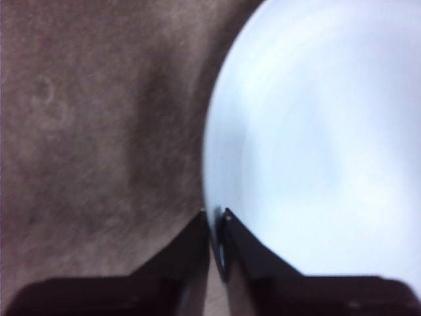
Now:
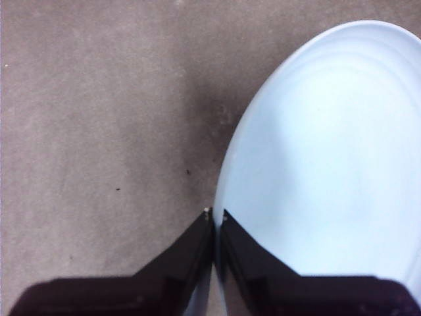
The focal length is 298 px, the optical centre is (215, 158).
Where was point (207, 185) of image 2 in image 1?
[17, 278]
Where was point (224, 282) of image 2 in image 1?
on the gripper
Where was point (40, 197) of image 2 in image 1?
out of view
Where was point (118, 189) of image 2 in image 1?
out of view
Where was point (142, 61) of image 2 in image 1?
out of view
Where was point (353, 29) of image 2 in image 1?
out of view
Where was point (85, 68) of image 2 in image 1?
out of view
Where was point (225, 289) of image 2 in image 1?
on the gripper
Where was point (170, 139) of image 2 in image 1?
out of view
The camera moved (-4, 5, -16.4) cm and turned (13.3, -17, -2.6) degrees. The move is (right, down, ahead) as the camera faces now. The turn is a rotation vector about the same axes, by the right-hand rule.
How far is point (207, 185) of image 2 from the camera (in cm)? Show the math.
Match in image 1: (17, 278)
Lens distortion: small
Corrected for the turn = (17, 278) rotated by (-13.3, 17, 2.6) degrees = (105, 336)
Disparity in y = 336 - 185 = 151 px
Pixels from centre = 336 - 158 = 178 px
Depth = (focal length * move down - pixels from centre * move ahead) / disparity = (298 * 5 - 178 * (-16.4)) / 151 = (1490 - (-2919.2)) / 151 = 4409.2 / 151 = 29.2 cm
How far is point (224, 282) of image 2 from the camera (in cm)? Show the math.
Match in image 1: it moves with the camera, so can't triangulate
Estimated depth ~ 10.8 cm
